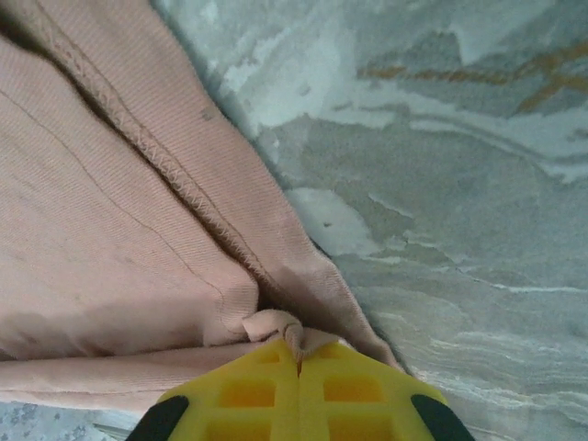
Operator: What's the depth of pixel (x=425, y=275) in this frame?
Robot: 7.6 cm
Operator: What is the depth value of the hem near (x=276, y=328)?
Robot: 9.7 cm
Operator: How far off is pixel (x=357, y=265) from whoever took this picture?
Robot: 8.1 cm
